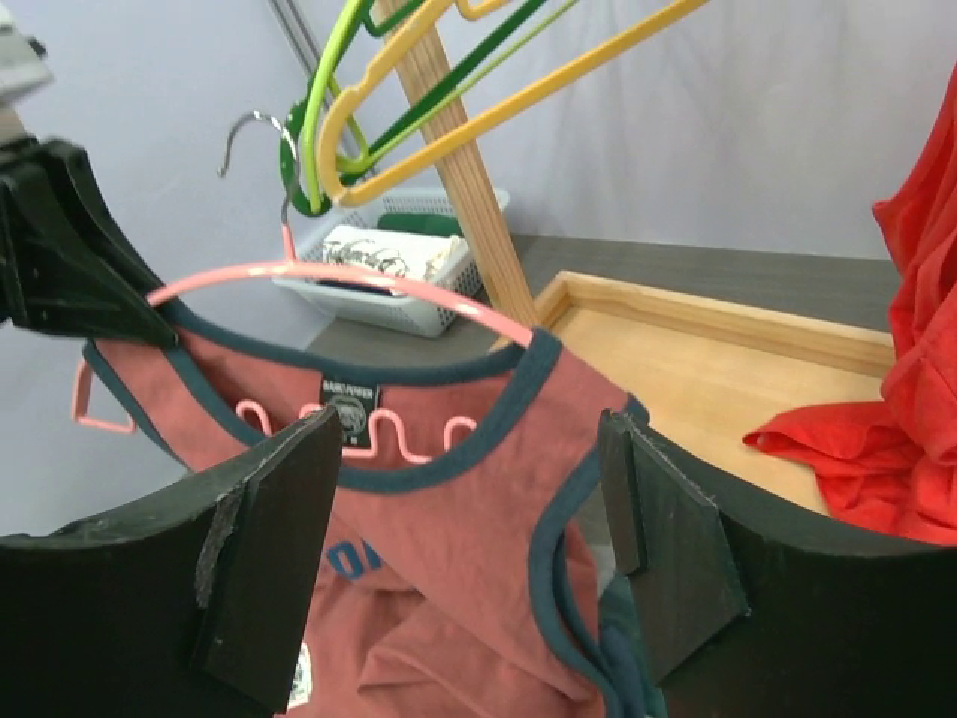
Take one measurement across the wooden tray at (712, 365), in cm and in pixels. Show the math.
Real size ≈ 33.1 cm
Edges: (549, 286), (808, 403)
Apparent size = √((808 - 549)² + (403 - 286)²) = 284 px
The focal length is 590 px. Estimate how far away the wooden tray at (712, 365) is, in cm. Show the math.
Distance from the camera = focal length · real size / apparent size = 590 · 33.1 / 284 = 68.8 cm
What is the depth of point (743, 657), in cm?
7.1
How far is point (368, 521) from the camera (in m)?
0.360
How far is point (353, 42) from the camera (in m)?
0.870
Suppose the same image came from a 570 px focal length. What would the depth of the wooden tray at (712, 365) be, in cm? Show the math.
Distance from the camera = focal length · real size / apparent size = 570 · 33.1 / 284 = 66.4 cm
